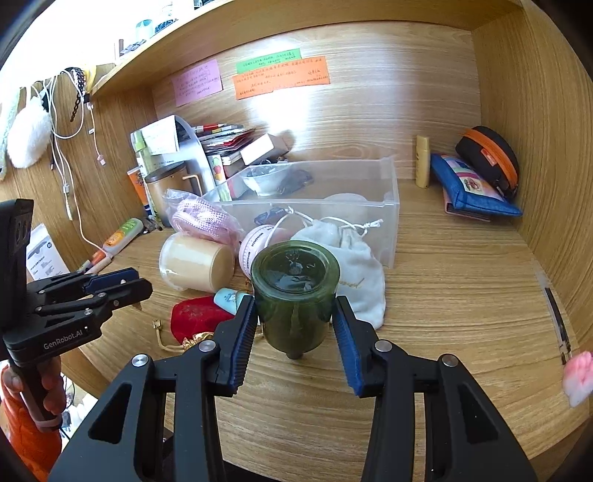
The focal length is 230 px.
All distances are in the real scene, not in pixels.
Report the point-to-point distance between the spot at (208, 284) and the spot at (262, 358).
=> 0.093 m
What distance is the spot at (208, 284) from the camera at?
=> 0.216 m
What's the z-distance of the spot at (262, 358) from the camera?
=> 0.169 m
What's the z-distance of the spot at (392, 167) from the camera?
=> 0.270 m
